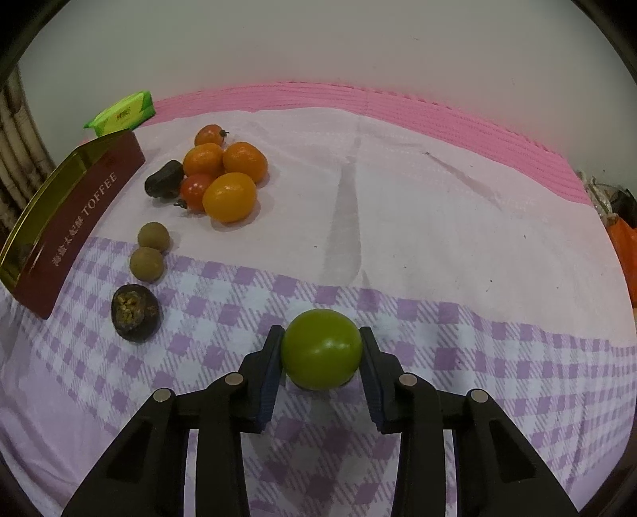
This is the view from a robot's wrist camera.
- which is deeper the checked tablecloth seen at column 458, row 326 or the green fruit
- the checked tablecloth
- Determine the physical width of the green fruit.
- ~3.4 centimeters
